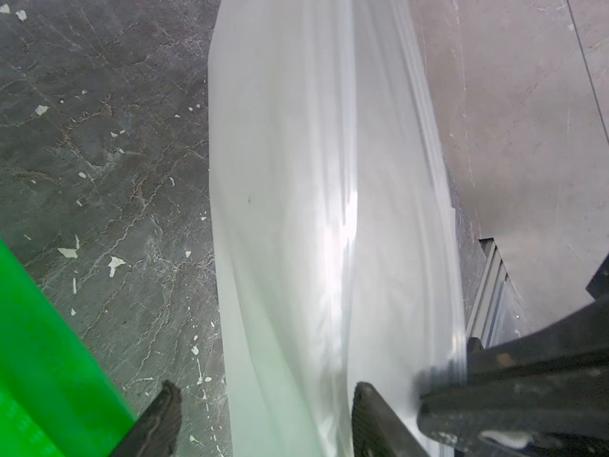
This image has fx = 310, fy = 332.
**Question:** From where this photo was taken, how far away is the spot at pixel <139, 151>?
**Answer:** Depth: 7.7 inches.

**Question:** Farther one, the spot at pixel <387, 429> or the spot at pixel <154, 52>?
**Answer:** The spot at pixel <154, 52> is the more distant one.

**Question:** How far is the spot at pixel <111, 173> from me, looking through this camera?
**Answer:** The camera is 7.1 inches from the spot at pixel <111, 173>.

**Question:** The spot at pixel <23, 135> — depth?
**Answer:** About 6.0 inches from the camera.

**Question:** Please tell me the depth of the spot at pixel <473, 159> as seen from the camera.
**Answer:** I'd estimate 23.6 inches.

